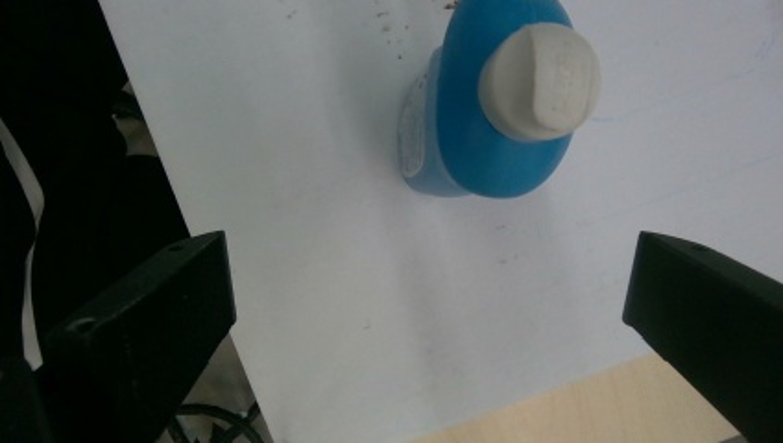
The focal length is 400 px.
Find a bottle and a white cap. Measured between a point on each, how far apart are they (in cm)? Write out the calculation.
Bottle: pixel (505, 96), depth ~ 11.2 cm
White cap: pixel (540, 85), depth ~ 10.4 cm
Gap across the image ~ 0.7 cm
Depth gap = 11.2 - 10.4 = 0.8 cm
Straight-line distance = sqrt(gap across the image**2 + depth gap**2) = sqrt(0.7**2 + 0.8**2) = 1.1 cm
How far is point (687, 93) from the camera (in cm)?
31.2
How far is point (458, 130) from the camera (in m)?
0.138
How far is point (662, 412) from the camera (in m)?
0.340
